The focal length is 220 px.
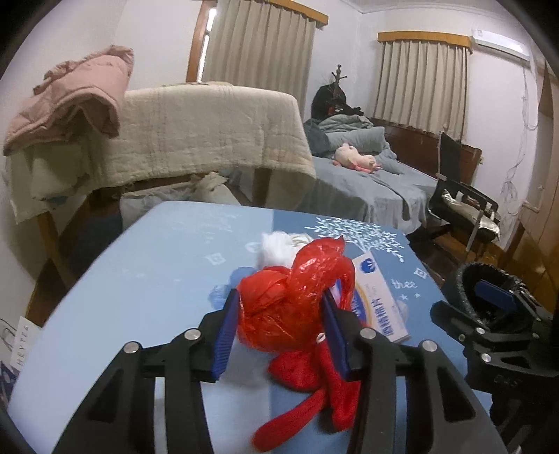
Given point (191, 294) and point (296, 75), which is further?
point (296, 75)

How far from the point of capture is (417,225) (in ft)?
3.978

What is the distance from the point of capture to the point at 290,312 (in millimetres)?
114

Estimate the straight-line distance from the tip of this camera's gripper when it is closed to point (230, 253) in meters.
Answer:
0.200

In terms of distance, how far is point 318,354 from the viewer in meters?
0.159

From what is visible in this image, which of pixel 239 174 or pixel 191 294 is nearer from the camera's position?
pixel 191 294

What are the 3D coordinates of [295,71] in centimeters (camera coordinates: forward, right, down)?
(220.6, 20.5, -221.4)

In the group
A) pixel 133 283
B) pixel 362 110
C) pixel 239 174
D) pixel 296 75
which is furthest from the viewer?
pixel 362 110

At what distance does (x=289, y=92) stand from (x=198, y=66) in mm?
1237

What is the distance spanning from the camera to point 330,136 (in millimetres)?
1612

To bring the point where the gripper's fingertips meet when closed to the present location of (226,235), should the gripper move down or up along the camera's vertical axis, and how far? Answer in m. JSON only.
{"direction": "up", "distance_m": 0.040}

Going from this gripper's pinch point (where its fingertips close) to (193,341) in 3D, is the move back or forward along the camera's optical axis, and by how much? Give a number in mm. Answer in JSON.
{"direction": "back", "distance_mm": 61}

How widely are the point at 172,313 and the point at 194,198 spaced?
1624 millimetres

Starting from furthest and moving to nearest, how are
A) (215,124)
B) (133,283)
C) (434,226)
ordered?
(434,226) → (215,124) → (133,283)

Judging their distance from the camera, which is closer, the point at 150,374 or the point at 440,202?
the point at 150,374

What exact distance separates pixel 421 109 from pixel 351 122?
4.600 ft

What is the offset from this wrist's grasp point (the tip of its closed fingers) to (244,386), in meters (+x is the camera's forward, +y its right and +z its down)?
(0.022, -0.031, 0.094)

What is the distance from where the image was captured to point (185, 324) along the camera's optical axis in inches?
7.83

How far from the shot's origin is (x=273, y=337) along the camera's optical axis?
116 mm

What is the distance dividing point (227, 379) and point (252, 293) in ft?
0.336

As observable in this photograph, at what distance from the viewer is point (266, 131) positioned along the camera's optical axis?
633 millimetres

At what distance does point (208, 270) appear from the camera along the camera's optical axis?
278mm

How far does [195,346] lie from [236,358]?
13.1 centimetres

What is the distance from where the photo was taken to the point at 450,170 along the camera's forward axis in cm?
108.4

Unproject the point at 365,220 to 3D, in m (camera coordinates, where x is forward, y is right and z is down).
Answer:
(0.843, 0.359, -0.073)

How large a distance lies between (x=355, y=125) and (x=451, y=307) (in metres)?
1.815

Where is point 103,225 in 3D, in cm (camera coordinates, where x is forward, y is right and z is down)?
(119.0, -130.9, -9.5)
